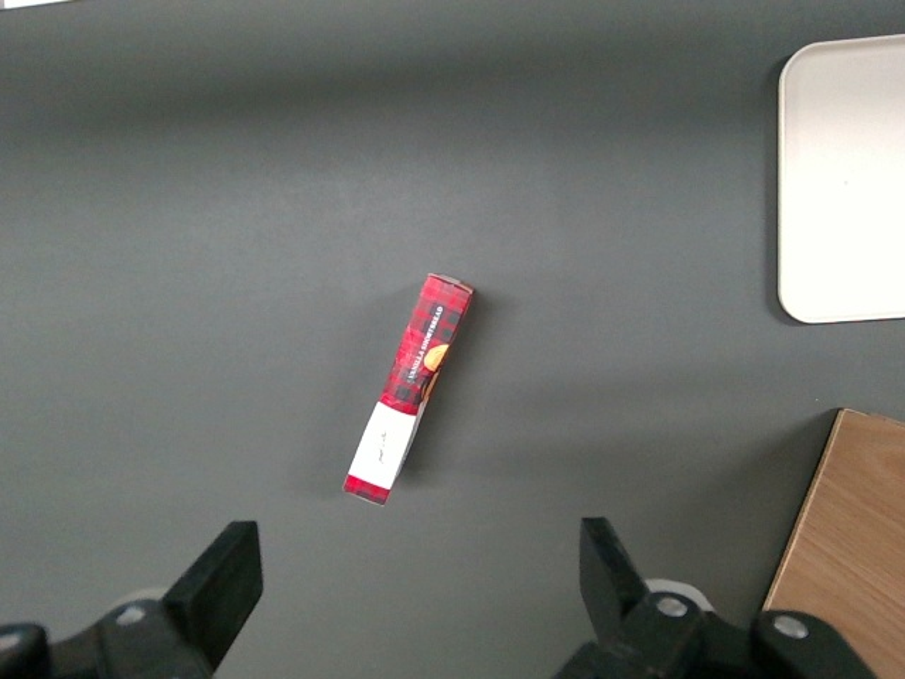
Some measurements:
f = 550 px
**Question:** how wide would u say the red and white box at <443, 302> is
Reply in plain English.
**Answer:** About 4.1 cm.

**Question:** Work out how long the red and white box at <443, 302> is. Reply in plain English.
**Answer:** It's 21.5 cm long.

